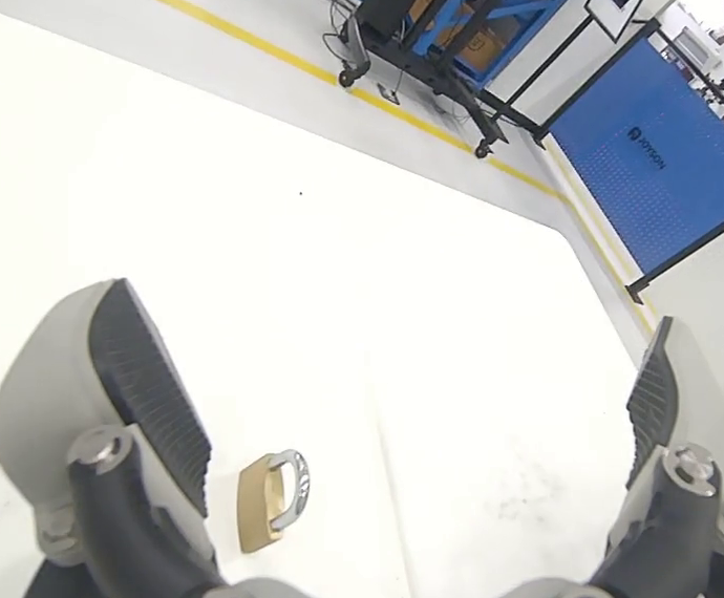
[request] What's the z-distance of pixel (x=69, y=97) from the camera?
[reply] 0.366 metres from the camera.
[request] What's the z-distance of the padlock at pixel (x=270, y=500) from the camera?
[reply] 0.266 metres from the camera.
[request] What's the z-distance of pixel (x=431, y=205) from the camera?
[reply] 0.614 metres from the camera.
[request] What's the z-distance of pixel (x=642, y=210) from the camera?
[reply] 3.180 metres from the camera.
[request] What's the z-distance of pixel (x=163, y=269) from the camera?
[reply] 0.338 metres from the camera.
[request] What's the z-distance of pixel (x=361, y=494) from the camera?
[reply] 0.335 metres from the camera.
